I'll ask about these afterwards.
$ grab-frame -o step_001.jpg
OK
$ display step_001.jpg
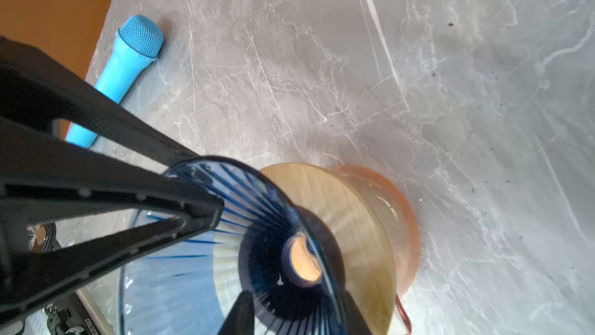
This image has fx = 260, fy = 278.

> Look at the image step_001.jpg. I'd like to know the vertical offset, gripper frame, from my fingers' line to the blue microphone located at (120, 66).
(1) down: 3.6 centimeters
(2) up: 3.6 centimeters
(2) up: 3.6 centimeters
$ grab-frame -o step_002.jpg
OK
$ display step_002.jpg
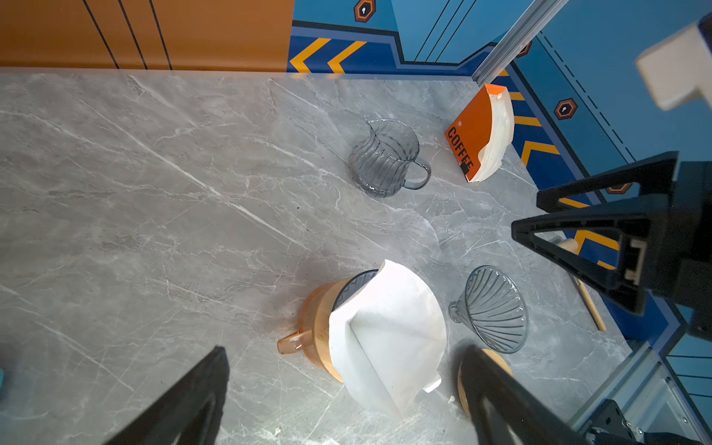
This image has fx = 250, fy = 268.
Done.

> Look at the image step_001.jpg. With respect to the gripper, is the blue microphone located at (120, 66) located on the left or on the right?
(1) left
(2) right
(1) left
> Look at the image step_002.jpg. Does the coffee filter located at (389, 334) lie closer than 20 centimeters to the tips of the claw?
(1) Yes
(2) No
(1) Yes
